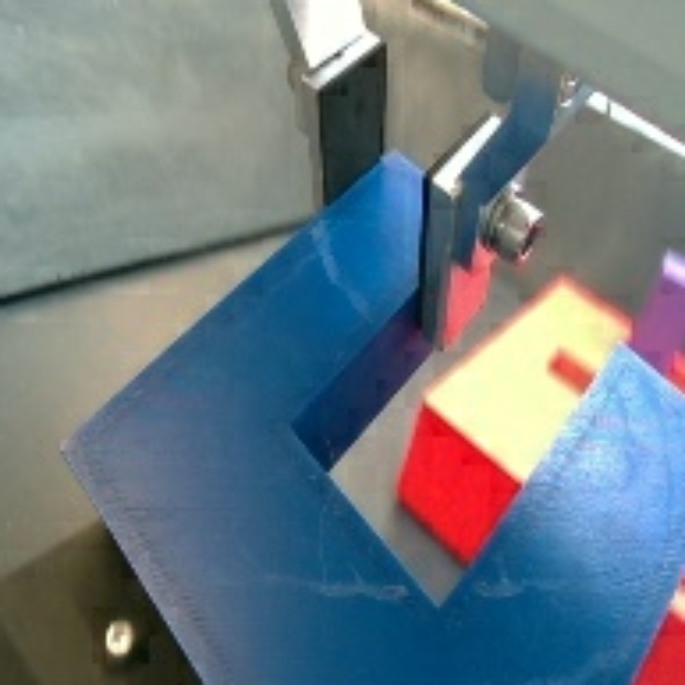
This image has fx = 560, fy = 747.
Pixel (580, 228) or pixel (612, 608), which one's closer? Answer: pixel (612, 608)
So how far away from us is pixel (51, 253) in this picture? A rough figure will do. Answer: ~349 mm
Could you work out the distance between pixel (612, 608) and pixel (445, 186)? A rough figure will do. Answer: ~71 mm
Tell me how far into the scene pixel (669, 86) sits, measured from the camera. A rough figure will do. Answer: ~63 mm
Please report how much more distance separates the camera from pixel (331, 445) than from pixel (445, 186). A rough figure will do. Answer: ~24 mm
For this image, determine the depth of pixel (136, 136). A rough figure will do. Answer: ~410 mm
